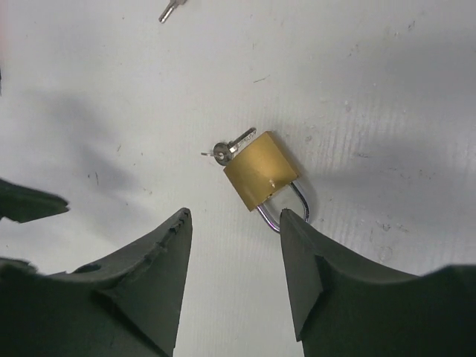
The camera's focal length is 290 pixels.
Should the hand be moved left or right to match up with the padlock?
Right
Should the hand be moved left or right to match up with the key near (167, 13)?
Left
